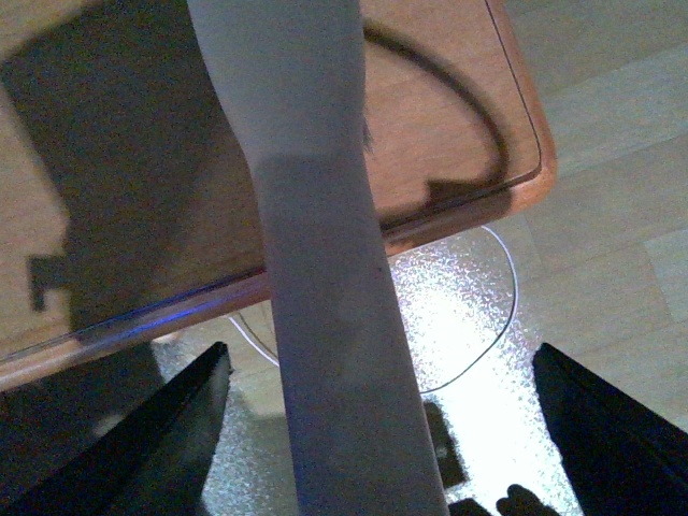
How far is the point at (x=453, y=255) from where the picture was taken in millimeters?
around 645 mm

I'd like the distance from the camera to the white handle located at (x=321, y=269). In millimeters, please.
around 92 mm

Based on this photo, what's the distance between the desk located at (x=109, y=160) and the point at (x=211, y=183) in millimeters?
around 41 mm

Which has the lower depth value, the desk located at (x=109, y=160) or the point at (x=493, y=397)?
the desk located at (x=109, y=160)

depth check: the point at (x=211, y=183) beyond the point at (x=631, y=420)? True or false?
true

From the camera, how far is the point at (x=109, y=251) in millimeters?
around 156 mm

